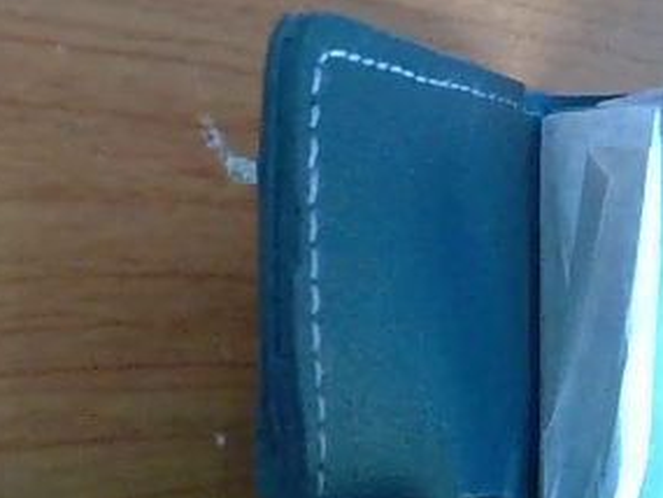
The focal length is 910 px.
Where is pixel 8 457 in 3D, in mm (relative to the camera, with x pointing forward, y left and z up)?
(97, 35, -23)

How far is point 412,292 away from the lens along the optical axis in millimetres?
90

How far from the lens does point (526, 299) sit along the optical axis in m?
0.115

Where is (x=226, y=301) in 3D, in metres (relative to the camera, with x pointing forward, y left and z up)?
(0.112, 0.013, -0.006)

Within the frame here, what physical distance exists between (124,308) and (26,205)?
17 millimetres

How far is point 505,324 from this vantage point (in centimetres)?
11.0

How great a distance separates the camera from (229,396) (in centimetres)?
11.2

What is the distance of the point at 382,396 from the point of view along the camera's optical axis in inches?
3.36

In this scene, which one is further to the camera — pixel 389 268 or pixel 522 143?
pixel 522 143

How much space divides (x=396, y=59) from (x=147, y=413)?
51 millimetres

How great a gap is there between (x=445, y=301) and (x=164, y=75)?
0.136 feet

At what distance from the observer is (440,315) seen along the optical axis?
0.095m

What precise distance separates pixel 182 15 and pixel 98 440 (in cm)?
5.1

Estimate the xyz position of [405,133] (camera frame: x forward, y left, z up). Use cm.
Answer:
(8.8, -0.7, 1.1)

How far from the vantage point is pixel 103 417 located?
0.338 feet

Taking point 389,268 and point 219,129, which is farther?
point 219,129

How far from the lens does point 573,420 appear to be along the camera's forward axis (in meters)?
0.114

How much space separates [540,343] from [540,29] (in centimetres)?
5.0

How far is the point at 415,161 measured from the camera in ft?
0.293

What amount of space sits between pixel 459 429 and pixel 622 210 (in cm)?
3.1
